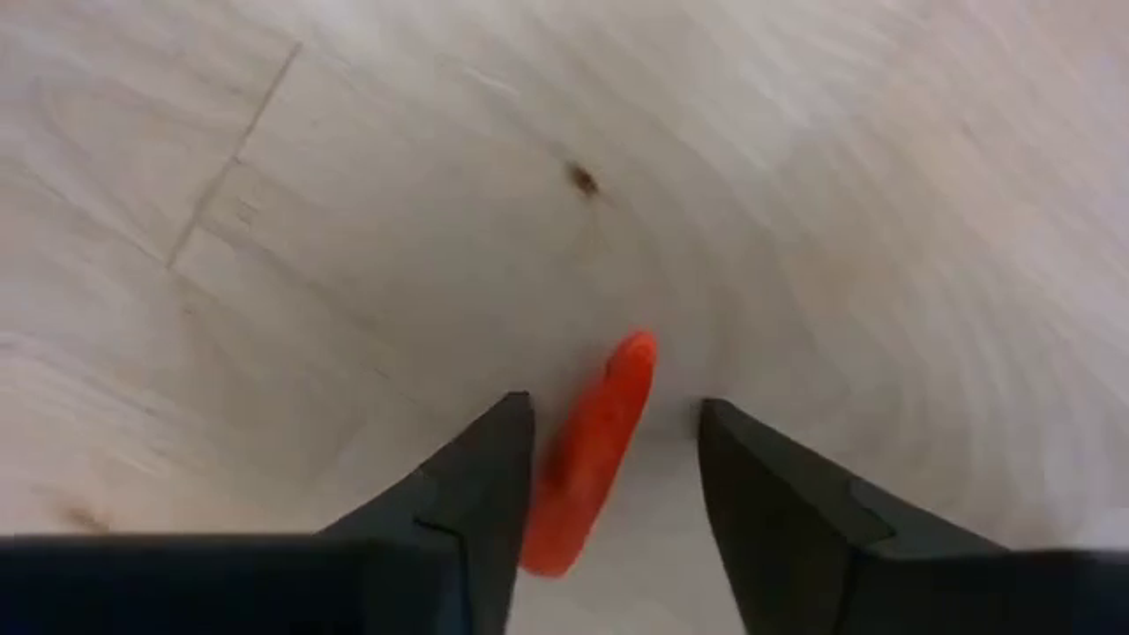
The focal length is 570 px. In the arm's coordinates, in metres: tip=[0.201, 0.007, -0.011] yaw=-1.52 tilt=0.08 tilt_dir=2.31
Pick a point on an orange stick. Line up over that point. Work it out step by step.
Orange stick: pixel (593, 438)
Where the gripper would land: (623, 416)
Offset right in the image ≈ -0.006 m
Offset up in the image ≈ -0.001 m
Image right, in the arm's axes = (cos(yaw), sin(yaw)) = (cos(-1.52), sin(-1.52)) = (0.051, -0.999)
Image up, in the arm's axes = (-sin(yaw), cos(yaw)) = (0.999, 0.051)
Move = offset right * image right + offset up * image up = -0.006 * (0.051, -0.999) + (-0.001) * (0.999, 0.051) = (-0.001, 0.006) m
New position = tip + move = (0.201, 0.007) + (-0.001, 0.006) = (0.200, 0.013) m
Length of the move = sqrt((-0.001)^2 + 0.006^2) = 0.006 m
Lined up to begin with (within 0.02 m)? 0.006 < 0.02, so yes
